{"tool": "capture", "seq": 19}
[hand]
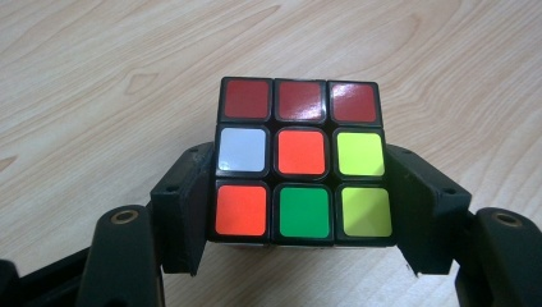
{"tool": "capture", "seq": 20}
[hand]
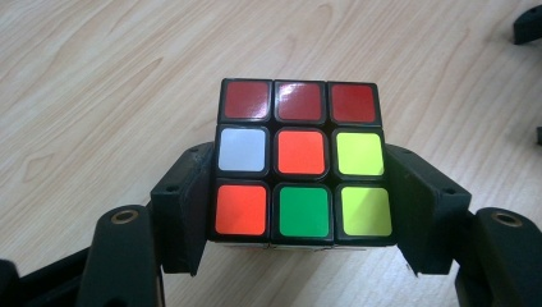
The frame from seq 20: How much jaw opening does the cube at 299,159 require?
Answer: About 5.7 cm
